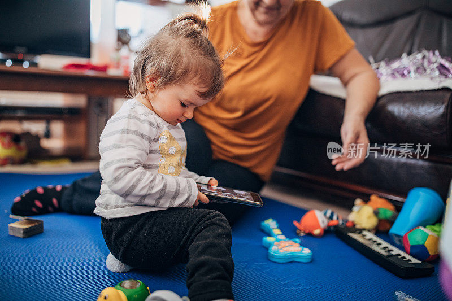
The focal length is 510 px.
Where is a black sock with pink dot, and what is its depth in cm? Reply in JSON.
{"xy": [38, 201], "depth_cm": 170.8}
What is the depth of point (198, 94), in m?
1.304
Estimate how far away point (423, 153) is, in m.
1.813
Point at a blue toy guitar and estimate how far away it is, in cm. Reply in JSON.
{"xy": [283, 245], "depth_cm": 153.6}
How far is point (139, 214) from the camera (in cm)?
128.8
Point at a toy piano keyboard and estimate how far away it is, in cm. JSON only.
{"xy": [384, 253], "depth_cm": 153.3}
